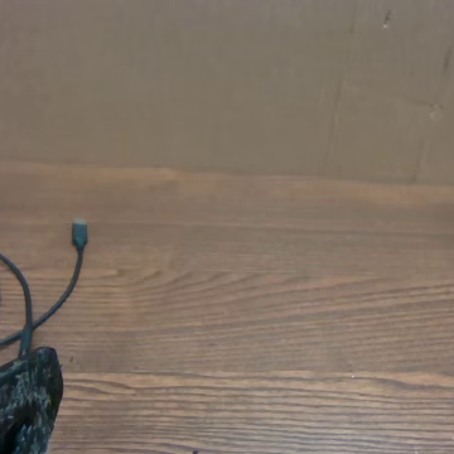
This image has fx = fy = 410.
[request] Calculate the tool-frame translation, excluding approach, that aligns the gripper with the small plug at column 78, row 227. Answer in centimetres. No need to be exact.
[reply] Move the gripper 19 centimetres left and 11 centimetres down.
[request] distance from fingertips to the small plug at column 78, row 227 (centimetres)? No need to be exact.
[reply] 38 centimetres from the fingertips.
